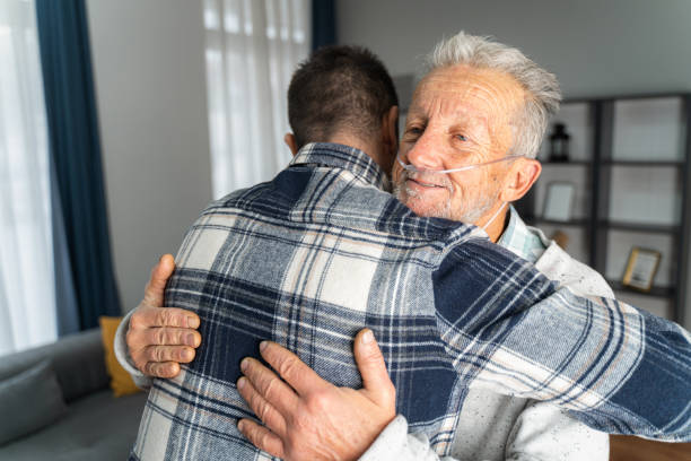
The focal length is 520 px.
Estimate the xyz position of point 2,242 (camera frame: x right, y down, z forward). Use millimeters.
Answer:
(-2270, 79, 3418)

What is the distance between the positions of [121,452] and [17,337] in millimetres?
1487

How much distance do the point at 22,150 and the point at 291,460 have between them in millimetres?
3519

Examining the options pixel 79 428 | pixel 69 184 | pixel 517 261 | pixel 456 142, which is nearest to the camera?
pixel 517 261

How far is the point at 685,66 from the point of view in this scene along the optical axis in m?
3.97

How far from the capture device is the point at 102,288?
13.0 feet

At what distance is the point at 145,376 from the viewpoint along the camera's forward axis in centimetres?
112

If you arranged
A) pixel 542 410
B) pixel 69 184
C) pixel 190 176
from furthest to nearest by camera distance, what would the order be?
pixel 190 176
pixel 69 184
pixel 542 410

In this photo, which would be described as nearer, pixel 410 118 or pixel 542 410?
pixel 542 410

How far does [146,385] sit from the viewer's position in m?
1.15

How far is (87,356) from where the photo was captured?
10.8 ft

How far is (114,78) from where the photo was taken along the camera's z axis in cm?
396

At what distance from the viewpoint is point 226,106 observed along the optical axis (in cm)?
477

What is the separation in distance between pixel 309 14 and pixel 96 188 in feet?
9.79

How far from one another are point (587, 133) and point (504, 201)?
370 centimetres

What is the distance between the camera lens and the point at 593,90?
4.43 metres

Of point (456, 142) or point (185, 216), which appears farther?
point (185, 216)

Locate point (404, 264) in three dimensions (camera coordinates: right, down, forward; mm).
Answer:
(83, 48, 719)

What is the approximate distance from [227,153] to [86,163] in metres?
1.34

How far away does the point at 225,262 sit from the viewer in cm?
88

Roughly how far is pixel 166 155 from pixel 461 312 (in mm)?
4043

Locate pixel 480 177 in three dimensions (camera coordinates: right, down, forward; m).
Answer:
(0.29, -0.11, 1.12)

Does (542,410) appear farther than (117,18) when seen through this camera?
No
